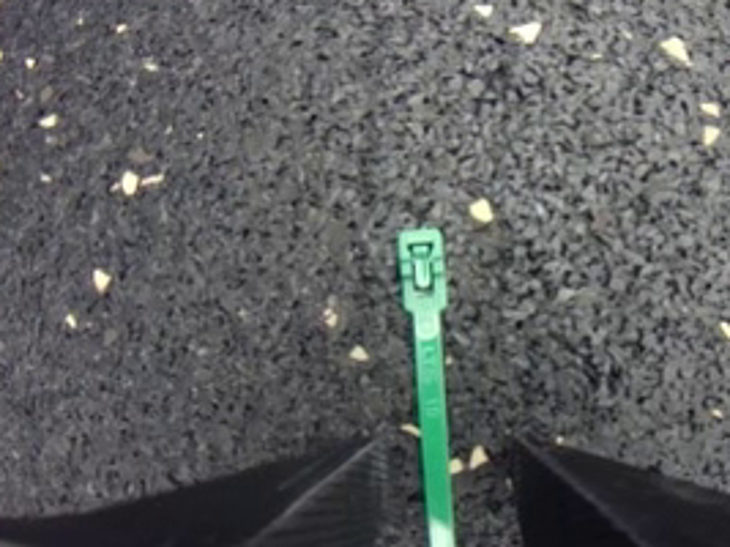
From the lens, pixel 657,428 is about 0.106 meters away.
Pixel 386,203 is at a depth of 0.120 meters.
Comparing pixel 6,201 and pixel 403,247, the smaller distance from the camera belongs to pixel 403,247.
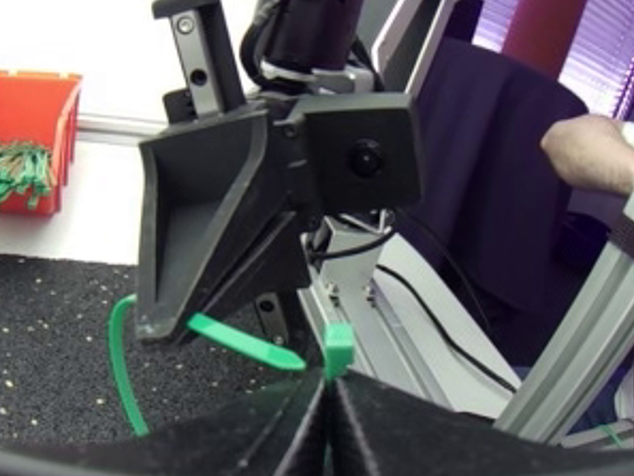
From the lens, the box near 24,109 is about 0.581 meters away.
Pixel 391,425 is at a depth of 0.061 meters.
Comparing pixel 515,197 and pixel 114,413, the smaller distance from the camera belongs to pixel 114,413.
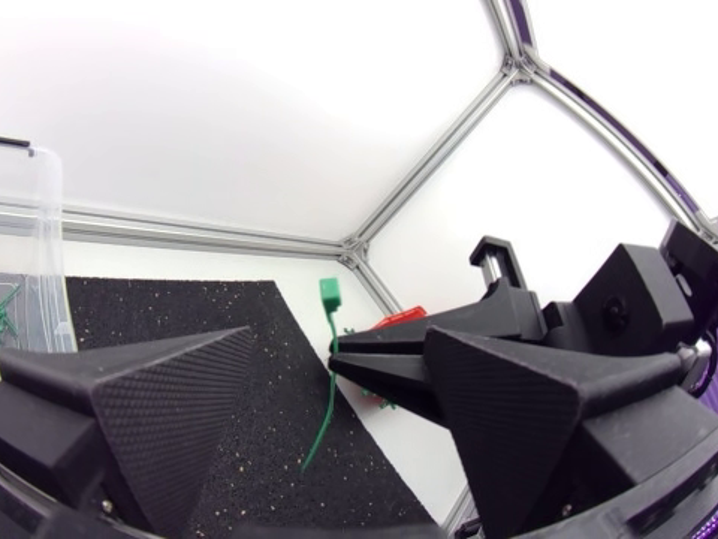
From the lens, pixel 214,41 is about 0.345 meters away.
The frame rails near 434,159 is at a depth of 0.865 meters.
Comparing pixel 275,427 and pixel 93,428, the smaller distance from the camera belongs to pixel 93,428.
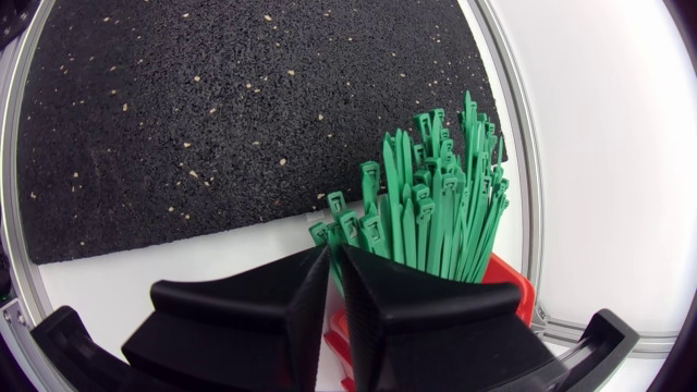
From the lens, pixel 445,114 is about 0.254 meters away.
Pixel 538,76 is at a depth of 0.319 meters.
Comparing pixel 164,265 and pixel 369,117, the smaller distance from the camera belongs to pixel 164,265.
